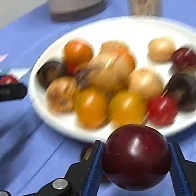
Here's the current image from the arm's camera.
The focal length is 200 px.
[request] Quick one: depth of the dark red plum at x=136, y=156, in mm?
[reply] 96 mm
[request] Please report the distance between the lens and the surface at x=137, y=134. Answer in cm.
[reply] 10.3 cm
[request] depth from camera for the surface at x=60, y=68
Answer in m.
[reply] 0.240 m
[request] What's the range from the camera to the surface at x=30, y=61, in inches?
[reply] 14.6 in
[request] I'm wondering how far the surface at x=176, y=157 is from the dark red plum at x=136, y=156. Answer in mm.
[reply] 21 mm
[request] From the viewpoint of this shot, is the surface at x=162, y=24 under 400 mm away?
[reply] yes
